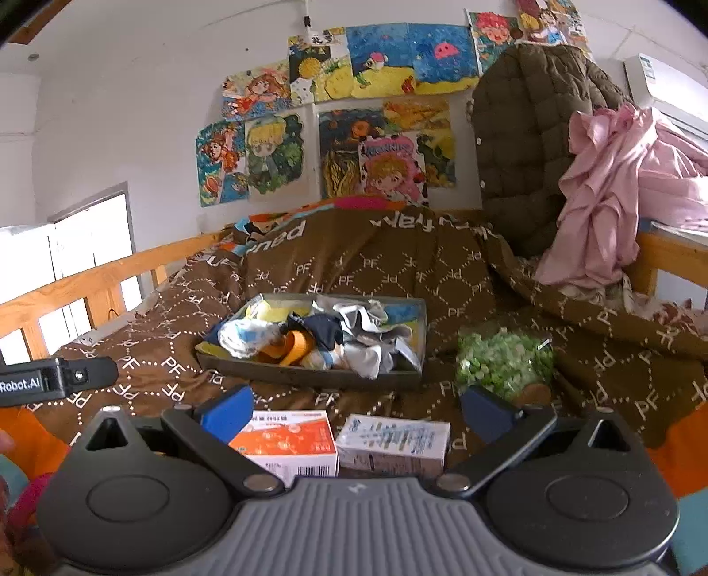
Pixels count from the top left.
Q: Is the grey tray seen at <305, 376> farther from the camera than the orange-and-white carton seen at <285, 440>, or is it the other way around? Tell me briefly.
A: The grey tray is further.
Q: I'd like to know the distance between the brown quilt seen at <390, 266> and the grey tray seen at <305, 376>. Tell me briefly.
A: Approximately 37.9 centimeters.
Q: Compute the depth of the spot at pixel <486, 375> in camera coordinates. Tell me briefly.
A: Approximately 36.3 centimeters.
Q: Work out whether the brown quilt seen at <390, 266> or the pale carton seen at <393, 444> is the more distant one. Tell me briefly.
A: That would be the brown quilt.
Q: Need the farther of the spot at pixel <382, 557> and the spot at pixel <257, 33> from the camera. Tell me briefly.
A: The spot at pixel <257, 33>, I'd say.
Q: Given 23 centimeters, is the spot at pixel <326, 444> nearer the camera than that?
A: No.
Q: Is the spot at pixel <185, 340> nearer to the point the photo was taken from than the spot at pixel <503, 292>?
A: Yes.
